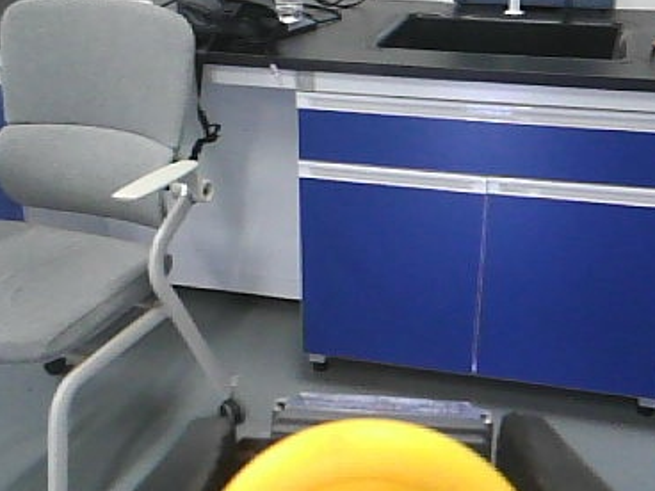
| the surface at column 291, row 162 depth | 2.12 m |
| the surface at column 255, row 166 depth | 2.15 m |
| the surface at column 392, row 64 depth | 1.68 m |
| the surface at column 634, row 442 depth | 1.81 m |
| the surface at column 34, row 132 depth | 1.80 m |
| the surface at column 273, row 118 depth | 2.08 m |
